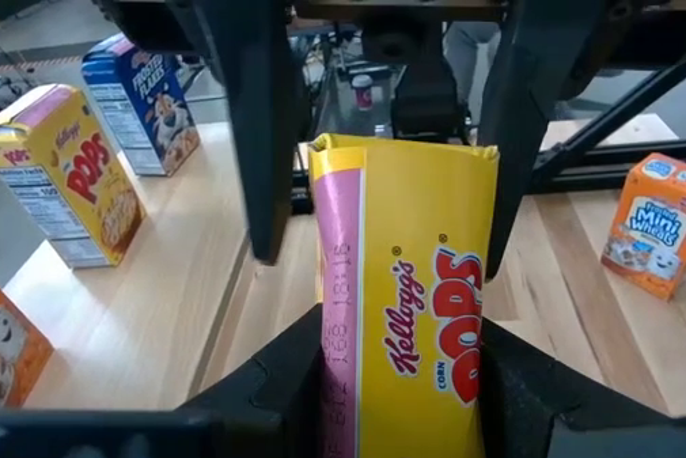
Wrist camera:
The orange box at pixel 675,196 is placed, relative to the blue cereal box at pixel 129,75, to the right in this shot.
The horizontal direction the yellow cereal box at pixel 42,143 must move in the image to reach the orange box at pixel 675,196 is right.
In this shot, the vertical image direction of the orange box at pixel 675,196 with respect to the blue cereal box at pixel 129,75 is down.
